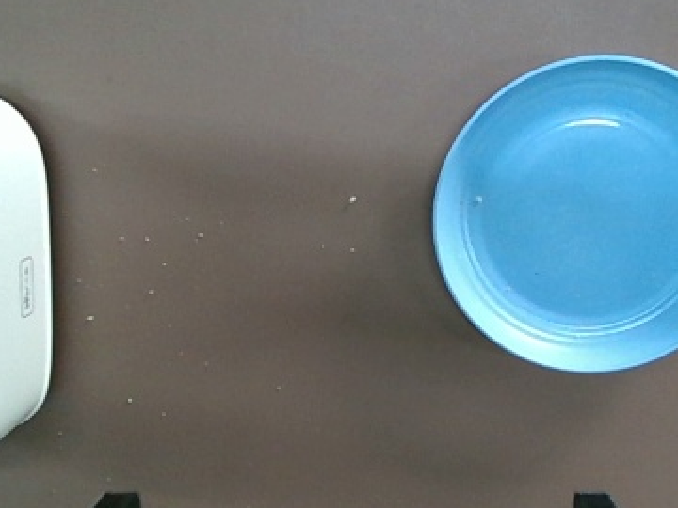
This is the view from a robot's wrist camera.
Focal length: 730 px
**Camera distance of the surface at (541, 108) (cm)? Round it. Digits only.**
43

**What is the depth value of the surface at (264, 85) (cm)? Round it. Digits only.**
46

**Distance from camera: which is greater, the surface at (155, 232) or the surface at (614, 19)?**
surface at (155, 232)

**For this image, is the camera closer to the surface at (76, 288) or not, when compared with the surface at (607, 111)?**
Nope.

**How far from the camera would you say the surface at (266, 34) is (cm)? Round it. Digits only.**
45

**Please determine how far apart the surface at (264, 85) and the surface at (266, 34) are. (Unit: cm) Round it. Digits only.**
3

